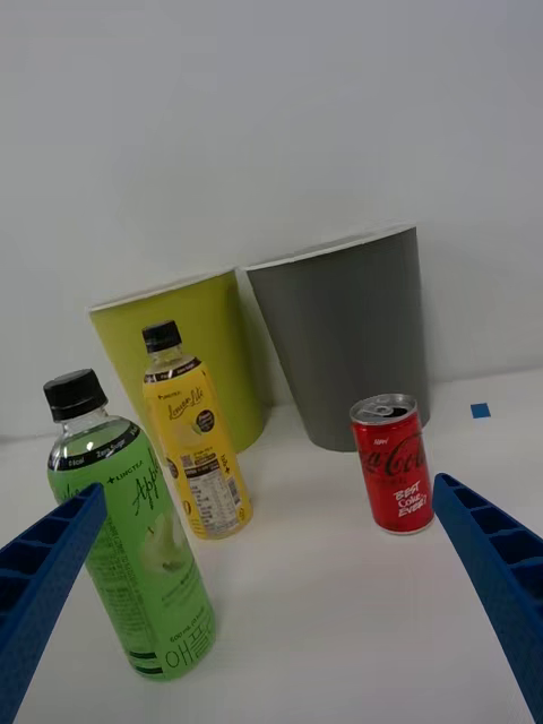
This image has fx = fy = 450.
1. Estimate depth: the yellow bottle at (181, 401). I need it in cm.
38.2
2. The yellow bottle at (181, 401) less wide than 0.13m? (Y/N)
Y.
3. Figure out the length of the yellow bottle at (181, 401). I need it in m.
0.207
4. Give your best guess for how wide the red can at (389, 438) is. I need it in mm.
50
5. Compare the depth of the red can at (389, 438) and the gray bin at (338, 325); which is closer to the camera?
red can
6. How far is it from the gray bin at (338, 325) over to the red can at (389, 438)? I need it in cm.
15.5
